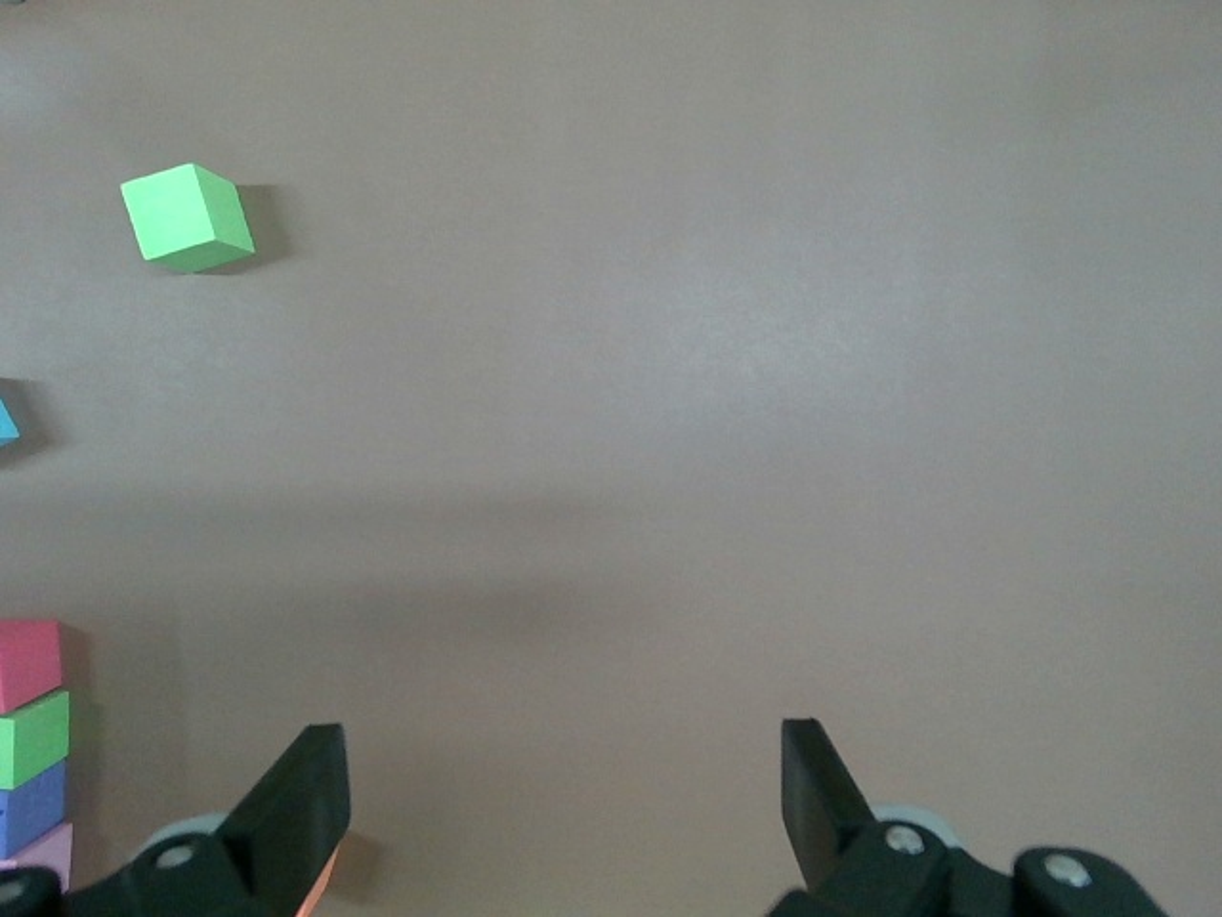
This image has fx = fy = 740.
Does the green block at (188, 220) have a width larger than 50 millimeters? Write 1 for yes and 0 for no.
1
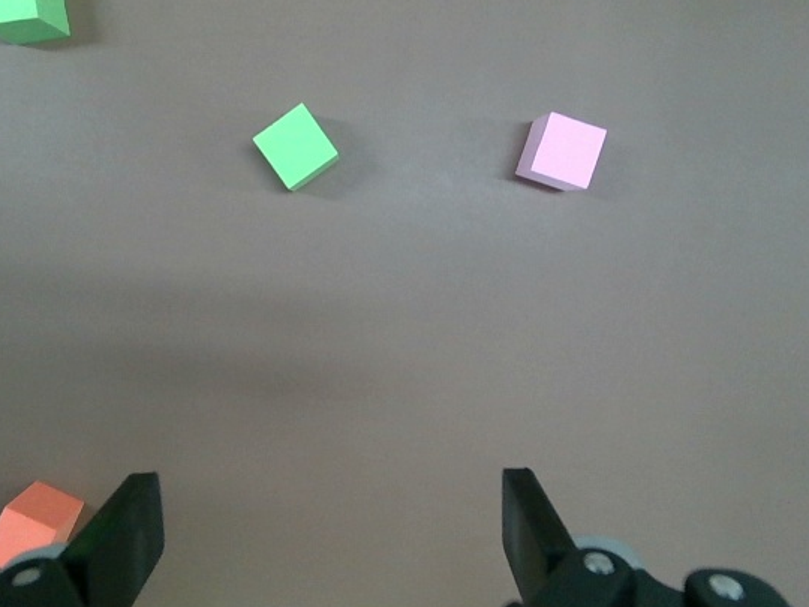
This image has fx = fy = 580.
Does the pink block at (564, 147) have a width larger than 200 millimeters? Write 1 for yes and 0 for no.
0
